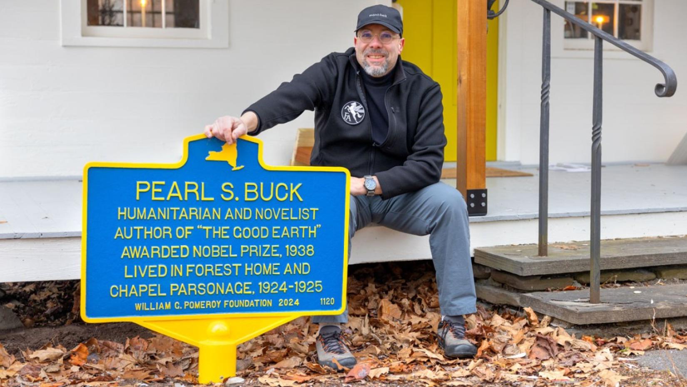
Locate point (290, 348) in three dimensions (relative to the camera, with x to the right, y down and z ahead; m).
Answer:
(-0.24, 0.71, 3.63)

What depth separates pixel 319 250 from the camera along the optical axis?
312cm

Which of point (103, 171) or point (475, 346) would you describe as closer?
point (103, 171)

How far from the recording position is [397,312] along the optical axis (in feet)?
14.0

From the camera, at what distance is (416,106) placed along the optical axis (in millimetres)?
3715

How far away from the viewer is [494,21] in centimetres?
747

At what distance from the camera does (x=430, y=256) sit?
168 inches

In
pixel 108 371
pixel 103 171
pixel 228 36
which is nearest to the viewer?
pixel 103 171

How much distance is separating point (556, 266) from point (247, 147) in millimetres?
1857

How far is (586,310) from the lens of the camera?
3594 millimetres

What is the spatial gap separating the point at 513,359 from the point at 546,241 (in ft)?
3.02

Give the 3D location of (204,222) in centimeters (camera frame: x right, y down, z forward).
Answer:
(-52, 11, 298)

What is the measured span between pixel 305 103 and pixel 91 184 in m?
1.11

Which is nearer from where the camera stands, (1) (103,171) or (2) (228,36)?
(1) (103,171)

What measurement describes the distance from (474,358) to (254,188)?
124cm

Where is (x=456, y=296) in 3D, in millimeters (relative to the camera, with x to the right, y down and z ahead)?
(498, 454, 3496)

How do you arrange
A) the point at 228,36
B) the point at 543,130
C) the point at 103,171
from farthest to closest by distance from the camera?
1. the point at 228,36
2. the point at 543,130
3. the point at 103,171

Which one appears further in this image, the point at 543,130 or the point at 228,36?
the point at 228,36

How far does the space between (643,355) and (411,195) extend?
1.24m

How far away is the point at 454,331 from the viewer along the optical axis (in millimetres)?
3479

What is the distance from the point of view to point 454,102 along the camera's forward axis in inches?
289

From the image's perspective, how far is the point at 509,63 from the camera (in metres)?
7.33

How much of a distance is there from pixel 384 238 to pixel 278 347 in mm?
846
